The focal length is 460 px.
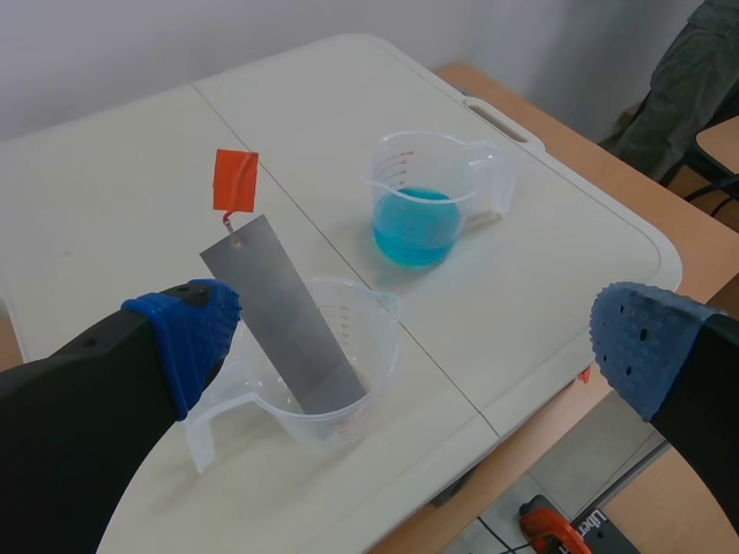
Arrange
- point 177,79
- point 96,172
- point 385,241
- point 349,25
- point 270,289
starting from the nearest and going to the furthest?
point 270,289
point 385,241
point 96,172
point 177,79
point 349,25

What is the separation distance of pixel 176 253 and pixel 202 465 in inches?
7.45

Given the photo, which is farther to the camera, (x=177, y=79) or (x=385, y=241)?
(x=177, y=79)

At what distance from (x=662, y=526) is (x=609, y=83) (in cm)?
159.5

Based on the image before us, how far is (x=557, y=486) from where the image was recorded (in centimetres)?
118.5

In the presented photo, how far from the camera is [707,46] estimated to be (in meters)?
1.014

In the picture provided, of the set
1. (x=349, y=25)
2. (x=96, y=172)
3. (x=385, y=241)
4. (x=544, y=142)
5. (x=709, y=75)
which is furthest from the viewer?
(x=709, y=75)

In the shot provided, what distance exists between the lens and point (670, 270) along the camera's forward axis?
0.401 metres

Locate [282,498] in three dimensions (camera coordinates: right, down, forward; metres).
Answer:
(-0.058, 0.136, 0.289)

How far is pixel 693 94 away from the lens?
1063mm

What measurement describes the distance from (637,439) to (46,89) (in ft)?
4.932

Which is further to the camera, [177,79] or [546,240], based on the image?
[177,79]

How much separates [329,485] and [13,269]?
324 mm

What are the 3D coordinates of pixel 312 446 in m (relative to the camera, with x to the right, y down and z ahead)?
(-0.042, 0.109, 0.308)

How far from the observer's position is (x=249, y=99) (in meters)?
0.540

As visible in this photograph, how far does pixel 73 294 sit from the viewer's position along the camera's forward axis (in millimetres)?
369

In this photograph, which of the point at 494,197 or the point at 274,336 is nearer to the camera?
the point at 274,336

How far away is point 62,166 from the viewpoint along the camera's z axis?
1.510 feet

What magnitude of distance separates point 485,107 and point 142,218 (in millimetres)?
422

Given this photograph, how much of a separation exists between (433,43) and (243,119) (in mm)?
620

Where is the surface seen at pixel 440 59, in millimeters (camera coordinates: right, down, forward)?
(149, -506, 1007)

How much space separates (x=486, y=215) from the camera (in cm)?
43.9

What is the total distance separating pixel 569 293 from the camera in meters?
0.386
